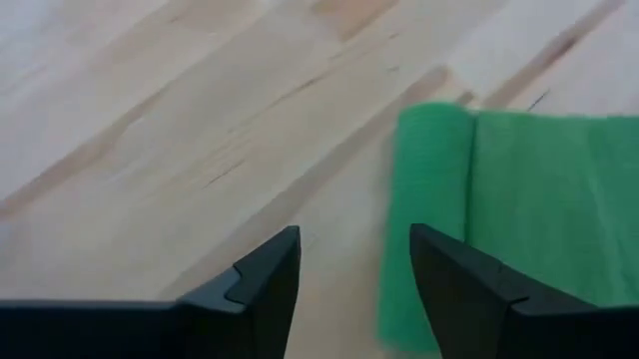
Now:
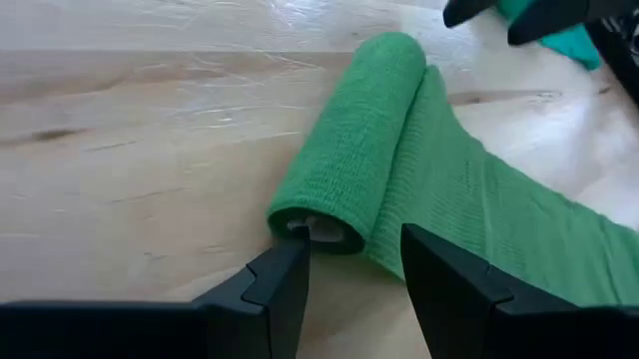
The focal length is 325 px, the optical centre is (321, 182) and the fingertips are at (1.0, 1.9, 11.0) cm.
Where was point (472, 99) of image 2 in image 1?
[567, 42]
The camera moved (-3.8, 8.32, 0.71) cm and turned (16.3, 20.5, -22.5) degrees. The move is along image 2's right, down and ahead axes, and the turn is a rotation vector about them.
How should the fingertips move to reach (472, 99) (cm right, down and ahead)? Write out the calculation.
Match in image 1: (567, 42)
Lens distortion: small
With the camera's turn undone = (567, 42) rotated by (-16.3, -20.5, 22.5) degrees = (425, 217)
Shift in y = 217 − 99 = 118 px
Pixels from centre = 217 − 182 = 35 px
Depth = (focal length × move down − pixels from centre × move ahead) / shift = (325 × 8.32 − 35 × 0.71) / 118 = (2704 − 24.85) / 118 = 2679.15 / 118 = 22.7 cm
Right of the camera ≈ 10.7 cm
Down from the camera ≈ -5.9 cm
Offset = (right, down, depth) − fingertips = (10.7, -5.9, 22.7) − (1.0, 1.9, 11.0) = (9.7, -7.8, 11.7) cm
Is that point where the fingertips would close? no
